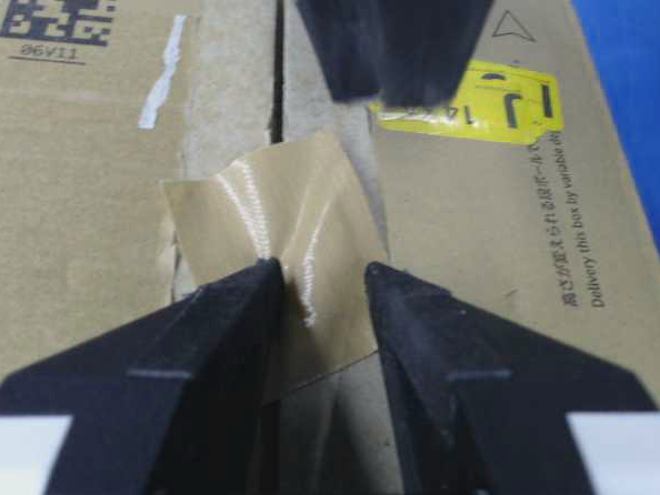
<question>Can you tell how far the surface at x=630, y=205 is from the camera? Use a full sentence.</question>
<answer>The camera is separated from the surface at x=630, y=205 by 20 cm.</answer>
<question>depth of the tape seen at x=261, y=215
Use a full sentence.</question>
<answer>From the viewpoint of this photo, the tape seen at x=261, y=215 is 18 cm away.</answer>
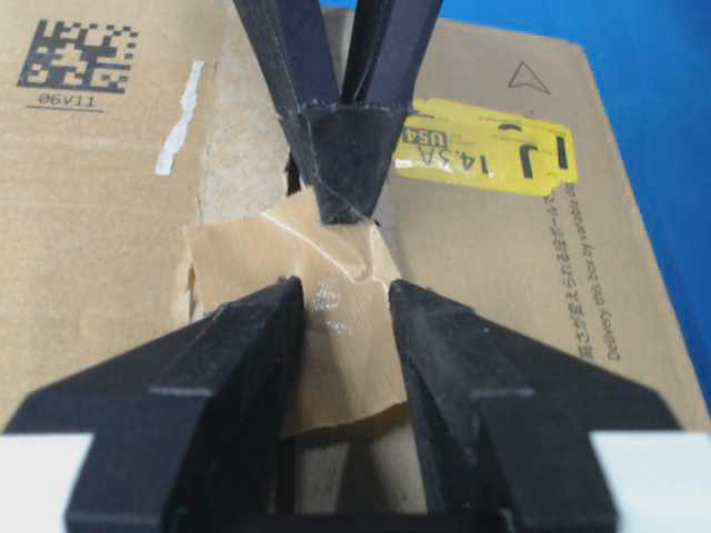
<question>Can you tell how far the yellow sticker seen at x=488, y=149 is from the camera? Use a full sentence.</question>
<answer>The camera is separated from the yellow sticker seen at x=488, y=149 by 22 cm.</answer>
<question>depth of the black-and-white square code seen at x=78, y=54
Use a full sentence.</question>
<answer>From the viewpoint of this photo, the black-and-white square code seen at x=78, y=54 is 22 cm away.</answer>
